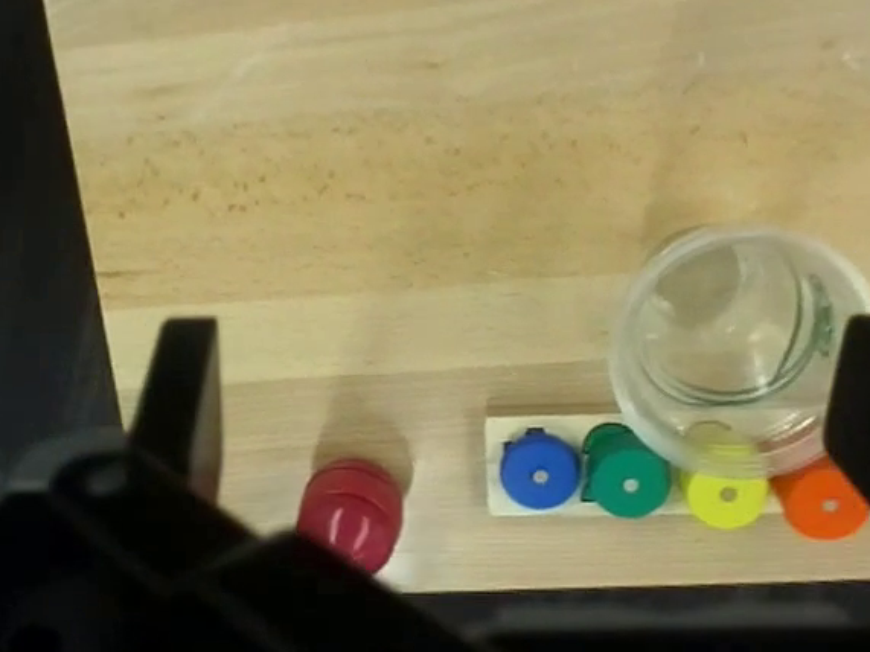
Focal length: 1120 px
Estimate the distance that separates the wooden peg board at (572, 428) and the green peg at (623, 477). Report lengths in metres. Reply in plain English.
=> Approximately 0.036 meters.
